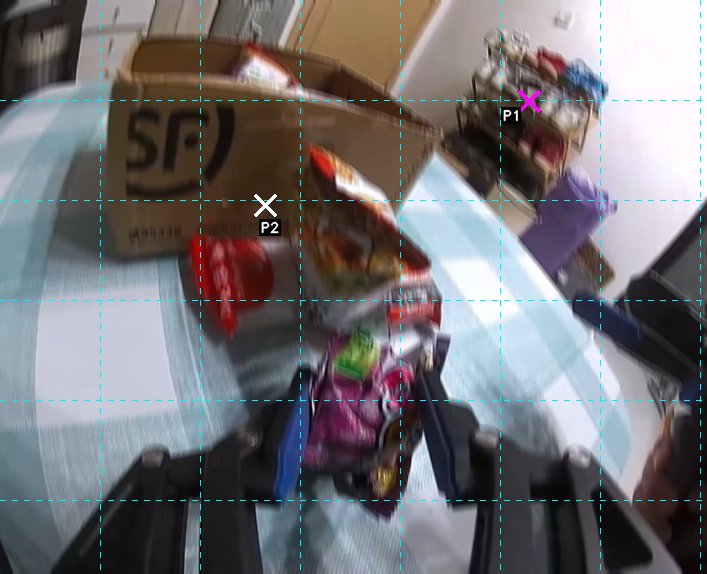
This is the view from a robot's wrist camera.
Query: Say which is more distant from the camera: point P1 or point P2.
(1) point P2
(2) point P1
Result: (2)
